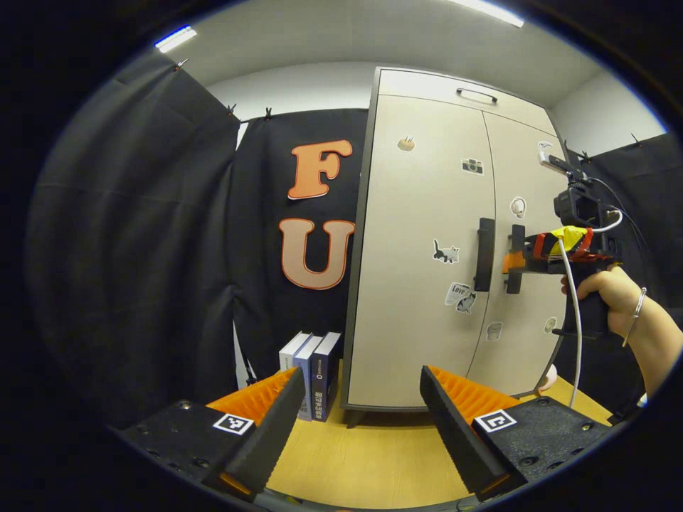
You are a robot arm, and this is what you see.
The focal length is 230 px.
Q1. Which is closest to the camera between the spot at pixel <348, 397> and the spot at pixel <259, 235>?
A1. The spot at pixel <348, 397>

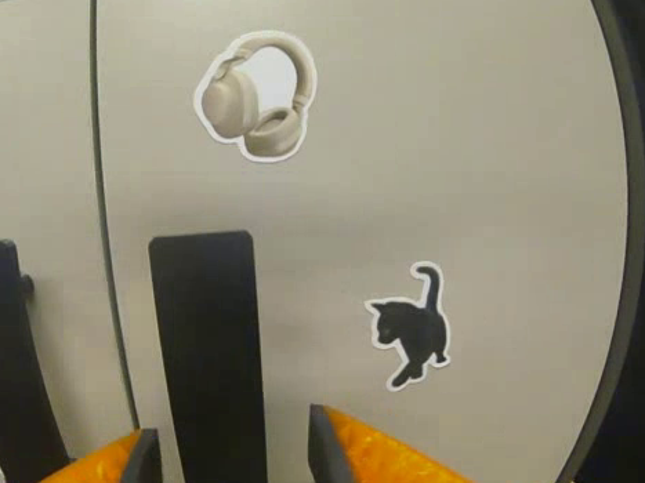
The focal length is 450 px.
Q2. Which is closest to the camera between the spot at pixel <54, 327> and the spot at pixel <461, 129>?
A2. The spot at pixel <54, 327>

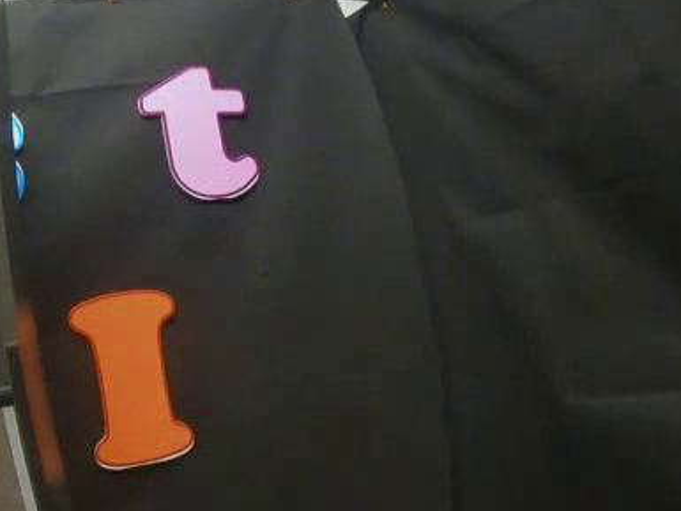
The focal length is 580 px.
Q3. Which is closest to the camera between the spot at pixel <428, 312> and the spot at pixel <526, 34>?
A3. The spot at pixel <526, 34>

